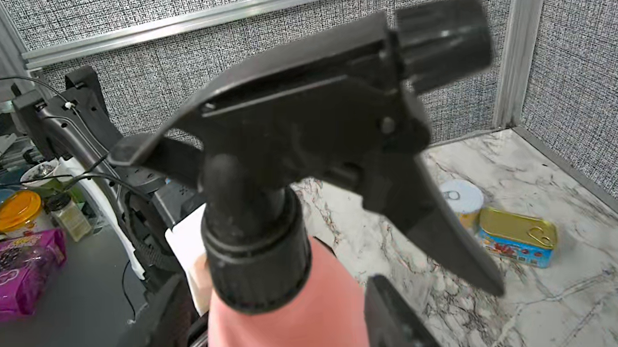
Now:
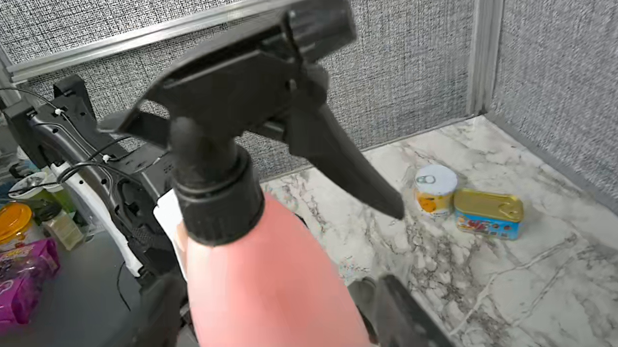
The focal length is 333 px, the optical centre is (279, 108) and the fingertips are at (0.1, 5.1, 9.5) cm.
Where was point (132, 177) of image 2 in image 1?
[142, 194]
